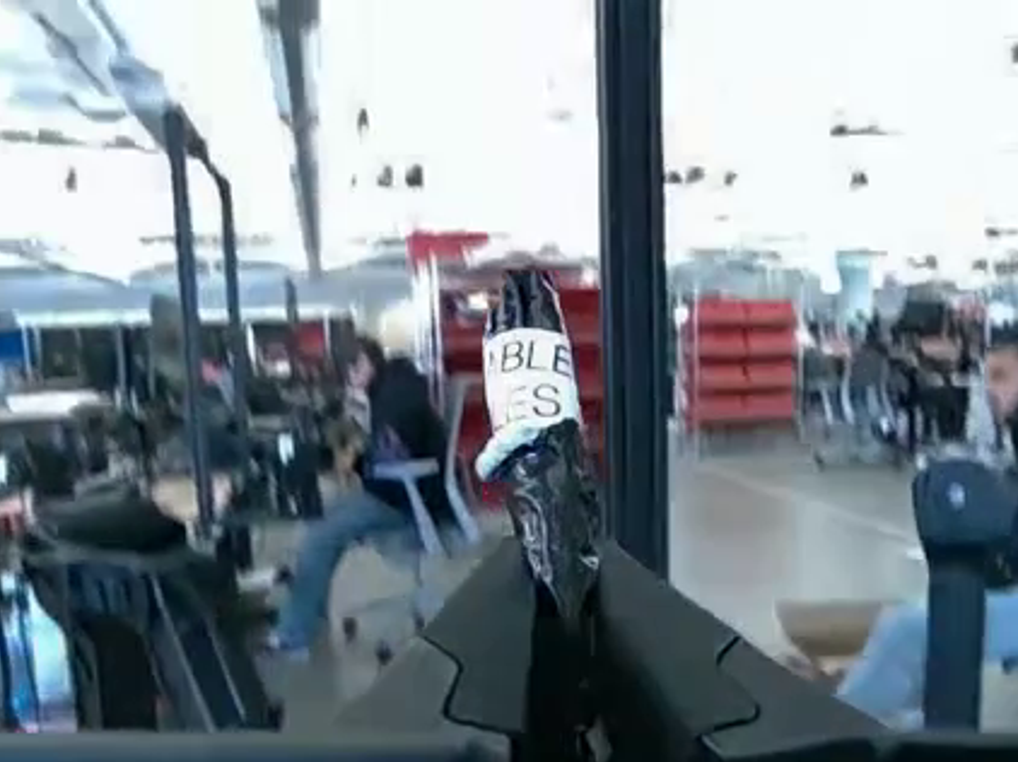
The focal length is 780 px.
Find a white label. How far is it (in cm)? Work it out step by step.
Location: (527, 353)
Edges: (486, 384), (572, 372)
Size in the image = sqrt((572 - 486)^2 + (384 - 372)^2) = 87 px
Physical size ≈ 1.0 cm
Depth = focal length * physical size / size in the image = 780 * 1.0 / 87 = 9.0 cm
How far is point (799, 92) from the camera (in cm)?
433.0
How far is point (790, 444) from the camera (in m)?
5.128
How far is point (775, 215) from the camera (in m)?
4.742
